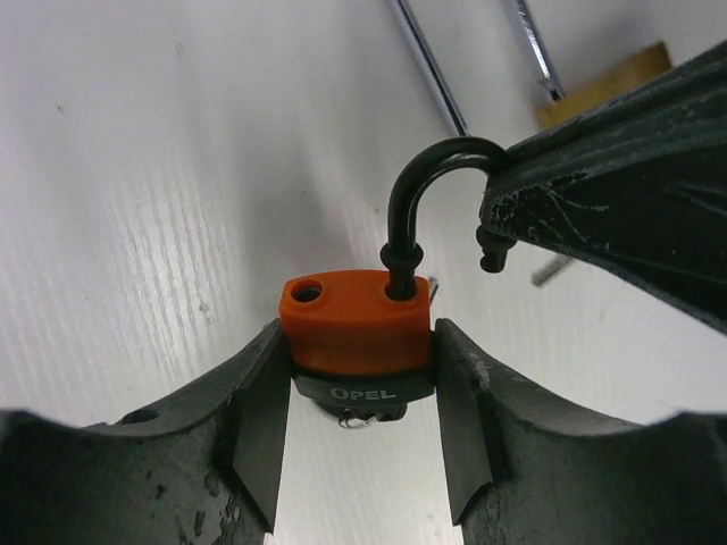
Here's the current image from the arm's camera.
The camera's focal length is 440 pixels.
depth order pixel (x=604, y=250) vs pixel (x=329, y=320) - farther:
pixel (x=329, y=320)
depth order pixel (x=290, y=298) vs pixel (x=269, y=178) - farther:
pixel (x=269, y=178)
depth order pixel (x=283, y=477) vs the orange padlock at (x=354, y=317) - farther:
pixel (x=283, y=477)
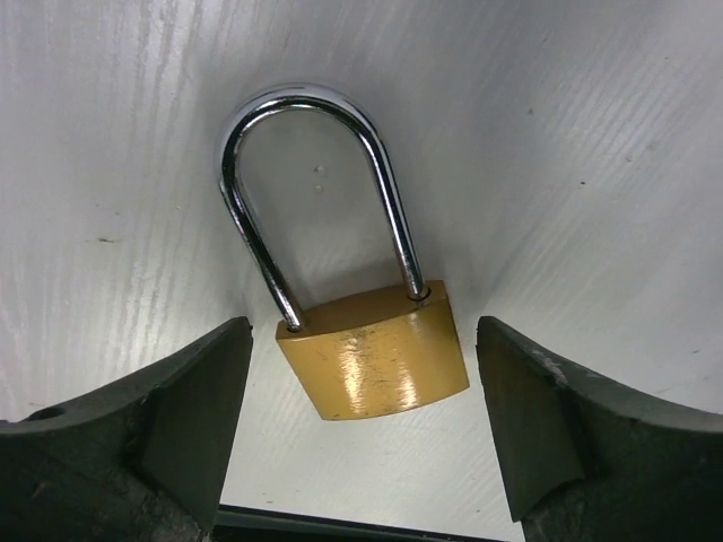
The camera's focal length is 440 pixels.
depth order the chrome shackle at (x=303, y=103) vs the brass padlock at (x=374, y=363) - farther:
the brass padlock
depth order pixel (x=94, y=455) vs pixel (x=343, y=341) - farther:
pixel (x=343, y=341)
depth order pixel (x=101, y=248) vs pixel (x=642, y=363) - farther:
pixel (x=642, y=363)
